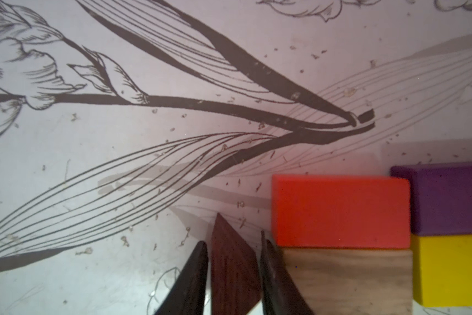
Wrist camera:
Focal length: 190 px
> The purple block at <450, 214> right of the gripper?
yes
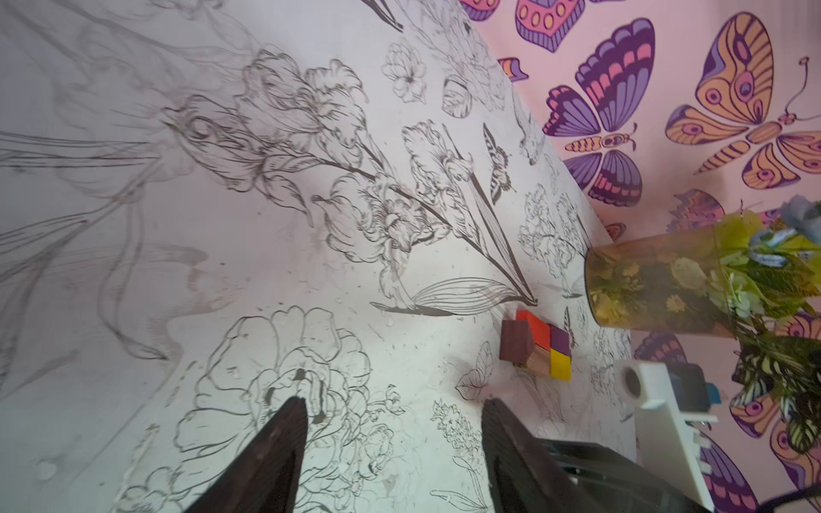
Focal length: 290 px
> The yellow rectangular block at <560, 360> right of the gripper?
yes
